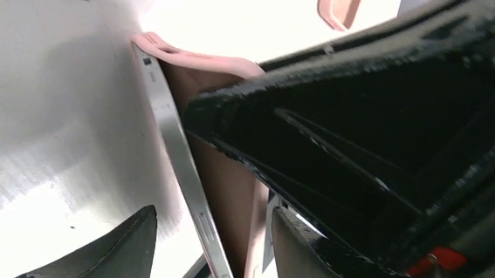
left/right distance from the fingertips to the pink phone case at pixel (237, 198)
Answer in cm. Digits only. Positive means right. +0.9
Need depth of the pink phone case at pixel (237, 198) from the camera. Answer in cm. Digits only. 13.2
